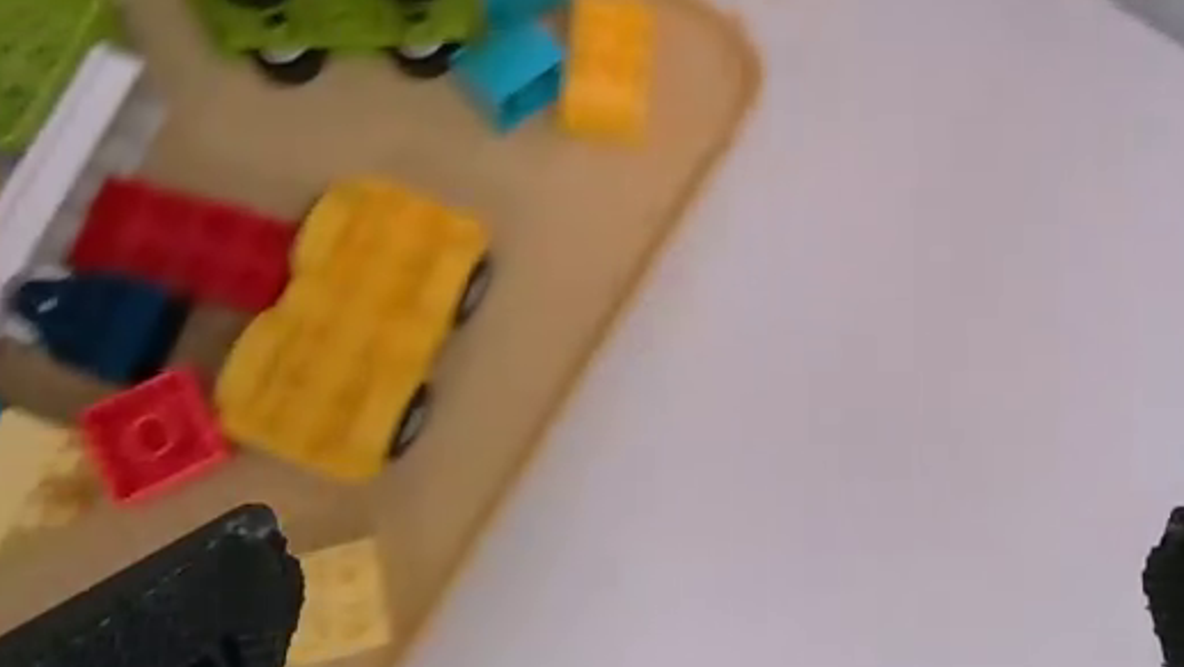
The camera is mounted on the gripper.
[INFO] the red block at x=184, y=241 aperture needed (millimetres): 31
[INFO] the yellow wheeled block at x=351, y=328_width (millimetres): 54
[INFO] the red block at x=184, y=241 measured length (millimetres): 64
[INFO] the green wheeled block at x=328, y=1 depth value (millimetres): 298
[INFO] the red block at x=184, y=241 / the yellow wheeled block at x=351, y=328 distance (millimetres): 61
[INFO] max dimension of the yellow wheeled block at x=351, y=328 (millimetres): 96
